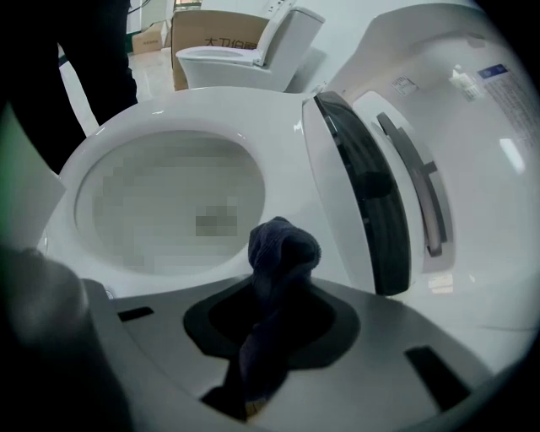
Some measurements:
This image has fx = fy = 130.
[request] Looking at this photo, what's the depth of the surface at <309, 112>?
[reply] 17.1 centimeters
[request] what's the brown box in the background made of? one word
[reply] Cardboard
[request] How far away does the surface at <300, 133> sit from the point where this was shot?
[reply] 16.7 centimeters
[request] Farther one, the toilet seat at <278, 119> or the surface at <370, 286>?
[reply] The toilet seat at <278, 119>
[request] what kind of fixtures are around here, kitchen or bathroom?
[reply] bathroom fixtures, toilets
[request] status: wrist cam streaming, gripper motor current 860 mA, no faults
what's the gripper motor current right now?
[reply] 860 mA
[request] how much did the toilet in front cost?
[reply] can't tell from the photo
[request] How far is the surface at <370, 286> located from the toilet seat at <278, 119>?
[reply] 25.2 centimeters
